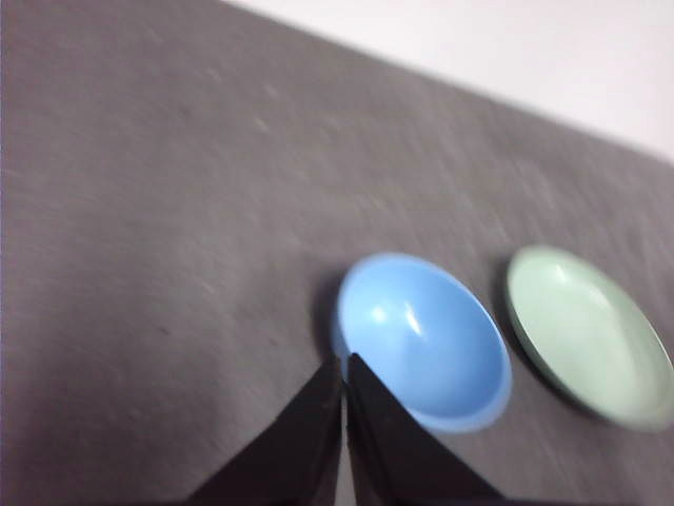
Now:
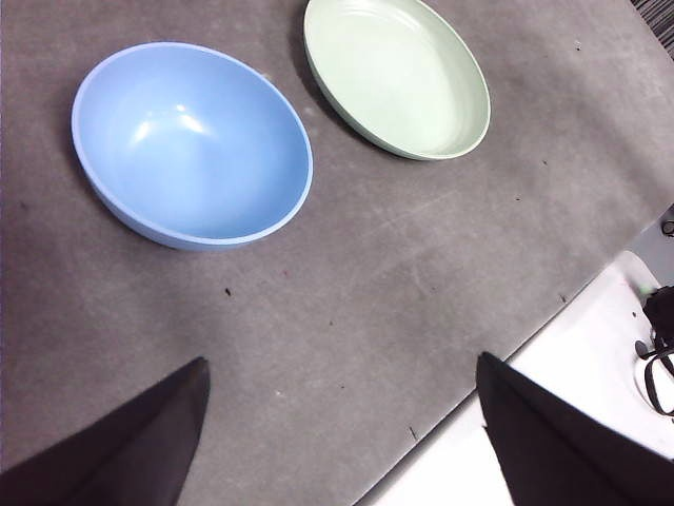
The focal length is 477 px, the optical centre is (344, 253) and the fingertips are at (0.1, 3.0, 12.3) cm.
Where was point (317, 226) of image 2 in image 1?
[489, 445]
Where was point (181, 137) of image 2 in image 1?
[402, 332]
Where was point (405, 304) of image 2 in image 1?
out of view
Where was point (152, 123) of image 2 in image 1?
[385, 315]
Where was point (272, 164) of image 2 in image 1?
[467, 374]
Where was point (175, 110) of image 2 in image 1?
[404, 311]
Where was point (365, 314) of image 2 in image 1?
out of view
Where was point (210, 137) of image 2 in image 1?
[424, 340]
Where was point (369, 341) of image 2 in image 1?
out of view
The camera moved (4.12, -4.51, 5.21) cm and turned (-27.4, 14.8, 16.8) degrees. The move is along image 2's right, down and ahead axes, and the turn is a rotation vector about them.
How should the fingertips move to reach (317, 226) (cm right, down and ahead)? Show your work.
Match in image 1: (489, 445)
Lens distortion: small
Corrected for the turn = (489, 445) rotated by (27.4, -14.8, -16.8) degrees = (369, 179)
Parallax in x = 369 − 317 = 52 px
Pixels from centre = 369 − 344 = 25 px
Depth = (focal length × move right − pixels from centre × move ahead) / parallax = (477 × 4.12 − 25 × 5.21) / 52 = (1965.24 − 130.25) / 52 = 1834.99 / 52 = 35.3 cm
Right of the camera = (x − centre x) × depth / focal length = (317 − 344) × 35.3 / 477 = -2.0 cm
Down from the camera = (y − centre y) × depth / focal length = (226 − 253) × 35.3 / 477 = -2.0 cm
From the fingertips = (right, down, depth) − fingertips = (-2.0, -2.0, 35.3) − (0.1, 3.0, 12.3) = (-2.1, -5.0, 23.0) cm
Between the fingers? no
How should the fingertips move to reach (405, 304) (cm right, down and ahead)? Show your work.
Match in image 1: out of view, so can't triangulate
Depth ≈ 37.1 cm
Right of the camera = (x − centre x) × depth / focal length = (405 − 344) × 37.1 / 477 = 4.7 cm
Down from the camera = (y − centre y) × depth / focal length = (304 − 253) × 37.1 / 477 = 4.0 cm
From the fingertips = (right, down, depth) − fingertips = (4.7, 4.0, 37.1) − (0.1, 3.0, 12.3) = (4.6, 1.0, 24.8) cm
Between the fingers? no
